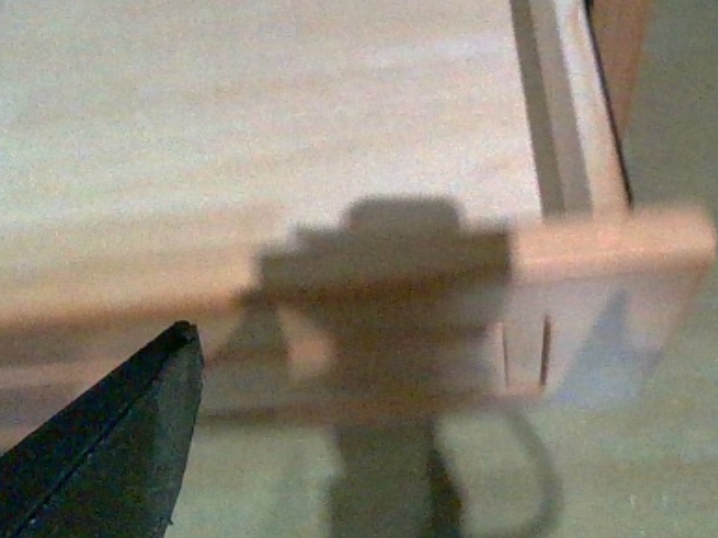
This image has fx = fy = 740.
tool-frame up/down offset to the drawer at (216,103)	Down: 3 in
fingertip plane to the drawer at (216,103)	10 in
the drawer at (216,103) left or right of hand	Left
